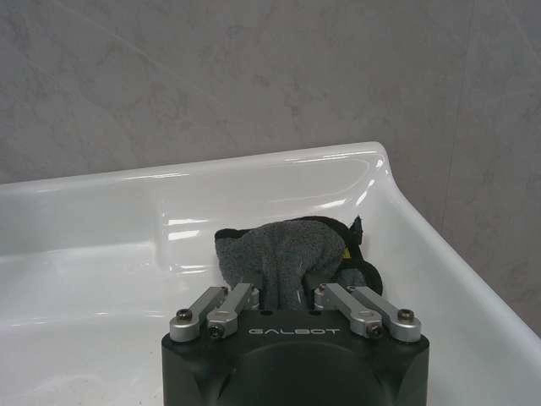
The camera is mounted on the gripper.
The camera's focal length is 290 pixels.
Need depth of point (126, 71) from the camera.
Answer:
About 256 millimeters
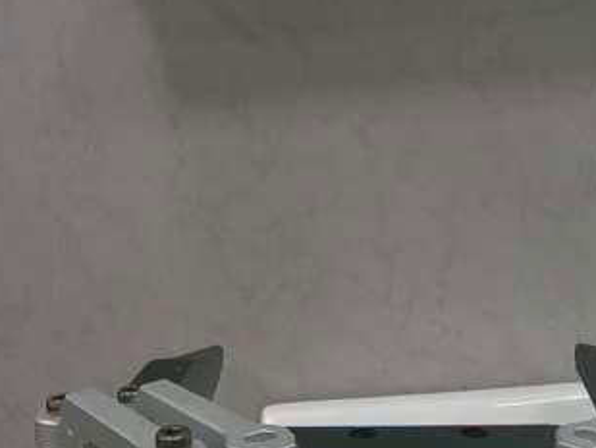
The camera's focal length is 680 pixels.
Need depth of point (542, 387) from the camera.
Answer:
About 543 millimeters
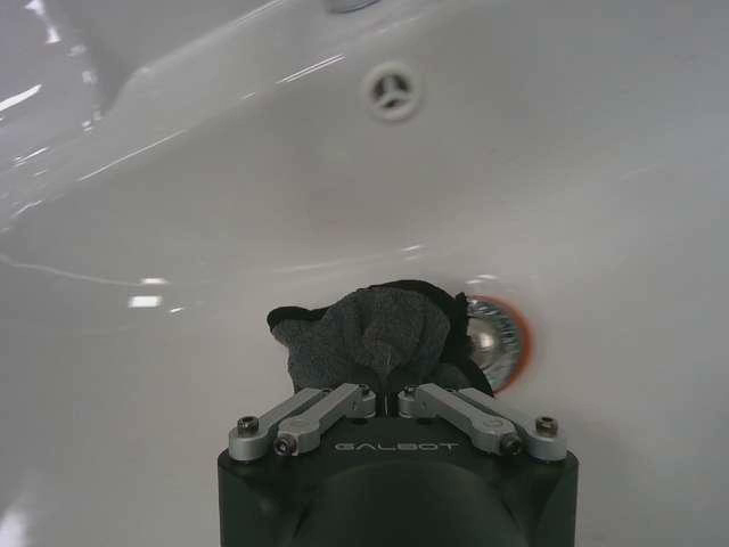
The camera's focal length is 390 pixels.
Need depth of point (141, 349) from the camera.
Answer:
About 295 millimeters
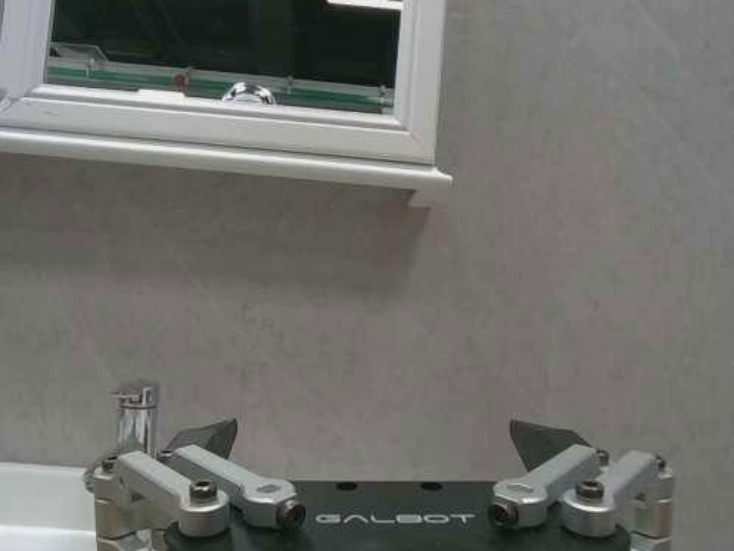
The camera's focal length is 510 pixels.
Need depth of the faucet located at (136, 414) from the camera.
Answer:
About 541 millimeters
